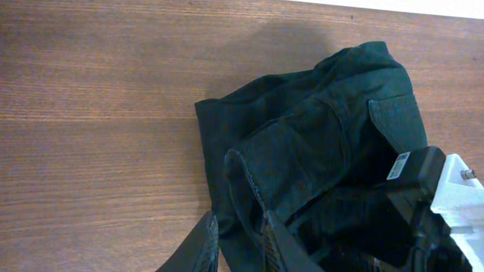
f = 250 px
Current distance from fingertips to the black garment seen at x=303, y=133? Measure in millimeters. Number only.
114
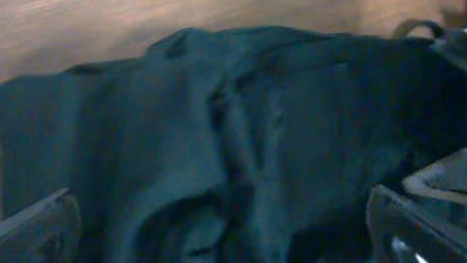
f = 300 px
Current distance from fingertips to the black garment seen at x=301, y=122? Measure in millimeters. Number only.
182
